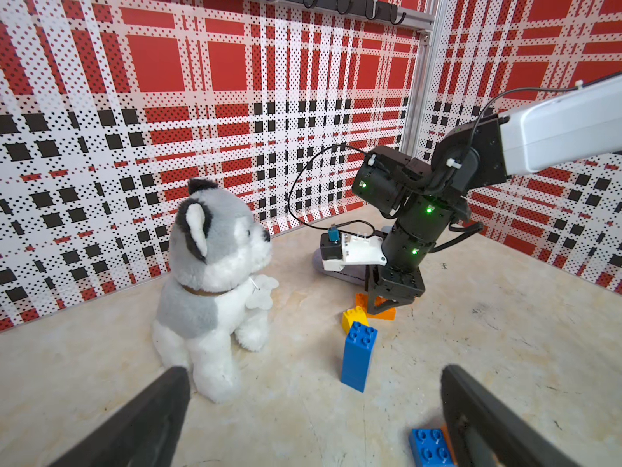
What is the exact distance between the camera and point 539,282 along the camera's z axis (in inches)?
20.93

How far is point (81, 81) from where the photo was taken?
362 millimetres

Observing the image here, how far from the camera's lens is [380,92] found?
709 mm

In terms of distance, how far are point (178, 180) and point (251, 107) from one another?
7.75 inches

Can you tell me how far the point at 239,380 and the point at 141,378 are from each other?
0.13 metres

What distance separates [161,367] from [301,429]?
0.20 m

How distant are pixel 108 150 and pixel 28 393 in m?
0.32

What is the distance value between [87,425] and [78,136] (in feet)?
1.18

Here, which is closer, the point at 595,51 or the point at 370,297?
the point at 370,297

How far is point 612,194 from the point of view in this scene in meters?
0.53

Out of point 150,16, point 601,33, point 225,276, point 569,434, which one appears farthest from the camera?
point 601,33

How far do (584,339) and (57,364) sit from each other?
783mm

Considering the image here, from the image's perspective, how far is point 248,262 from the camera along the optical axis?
0.993 feet

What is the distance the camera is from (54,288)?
0.45 meters

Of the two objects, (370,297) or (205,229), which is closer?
(205,229)

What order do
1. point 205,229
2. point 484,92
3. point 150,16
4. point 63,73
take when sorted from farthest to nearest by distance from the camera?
point 484,92 → point 150,16 → point 63,73 → point 205,229

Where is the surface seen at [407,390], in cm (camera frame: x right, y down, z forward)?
(12.6, 19.1, 34.2)

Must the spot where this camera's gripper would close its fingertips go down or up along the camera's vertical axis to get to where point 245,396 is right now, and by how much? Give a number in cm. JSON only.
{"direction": "down", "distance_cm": 14.2}

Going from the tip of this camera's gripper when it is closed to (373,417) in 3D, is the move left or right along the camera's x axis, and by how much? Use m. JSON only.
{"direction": "right", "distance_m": 0.074}

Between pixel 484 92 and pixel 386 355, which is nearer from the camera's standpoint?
pixel 386 355

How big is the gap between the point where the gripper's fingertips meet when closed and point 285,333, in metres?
0.33

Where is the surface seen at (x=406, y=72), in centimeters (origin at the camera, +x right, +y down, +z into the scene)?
(26.8, -42.5, 73.4)

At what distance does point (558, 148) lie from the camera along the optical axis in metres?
0.24

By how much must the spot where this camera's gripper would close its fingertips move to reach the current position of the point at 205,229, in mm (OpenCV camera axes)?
(-106, -54, 168)

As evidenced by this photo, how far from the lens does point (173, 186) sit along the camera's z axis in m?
0.50

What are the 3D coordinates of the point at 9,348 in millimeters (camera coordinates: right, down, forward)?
(-427, 152, 374)

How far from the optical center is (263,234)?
0.32 meters
